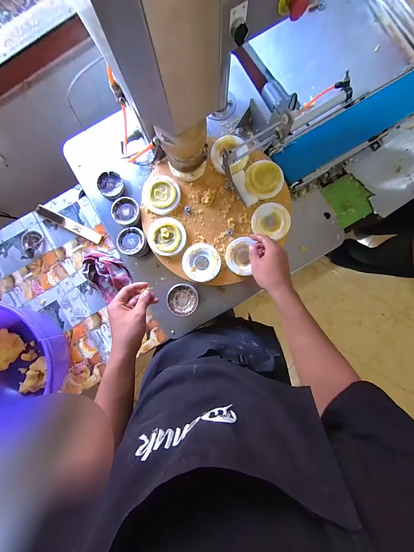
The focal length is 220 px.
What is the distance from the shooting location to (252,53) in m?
0.68

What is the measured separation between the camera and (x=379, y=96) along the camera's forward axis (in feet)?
1.91

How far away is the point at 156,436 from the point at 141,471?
0.04m

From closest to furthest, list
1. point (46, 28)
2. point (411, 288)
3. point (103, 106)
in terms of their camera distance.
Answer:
point (46, 28) < point (103, 106) < point (411, 288)

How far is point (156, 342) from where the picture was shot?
0.69 m

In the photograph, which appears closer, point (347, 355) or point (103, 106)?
point (103, 106)

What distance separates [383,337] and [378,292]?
27.6 cm

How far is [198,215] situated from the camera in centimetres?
58.8

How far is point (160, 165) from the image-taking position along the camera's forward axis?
1.975 ft

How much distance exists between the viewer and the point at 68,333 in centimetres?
68.8

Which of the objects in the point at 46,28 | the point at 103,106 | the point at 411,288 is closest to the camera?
the point at 46,28

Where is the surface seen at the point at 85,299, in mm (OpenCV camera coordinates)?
(-390, 74, 692)

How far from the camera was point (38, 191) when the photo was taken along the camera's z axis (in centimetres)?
89.6

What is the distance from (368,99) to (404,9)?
303mm

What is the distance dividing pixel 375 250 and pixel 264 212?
680 mm

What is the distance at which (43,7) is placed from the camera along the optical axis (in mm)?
551

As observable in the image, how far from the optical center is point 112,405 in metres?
0.36

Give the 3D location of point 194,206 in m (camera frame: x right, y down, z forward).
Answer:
(-0.034, -0.189, 0.587)

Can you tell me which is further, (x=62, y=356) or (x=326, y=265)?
(x=326, y=265)

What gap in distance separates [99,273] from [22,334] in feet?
1.06

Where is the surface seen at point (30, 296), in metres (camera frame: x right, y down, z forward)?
(-0.567, 0.065, 0.696)

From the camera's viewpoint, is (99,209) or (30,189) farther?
(30,189)

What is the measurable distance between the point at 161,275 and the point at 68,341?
0.37 meters
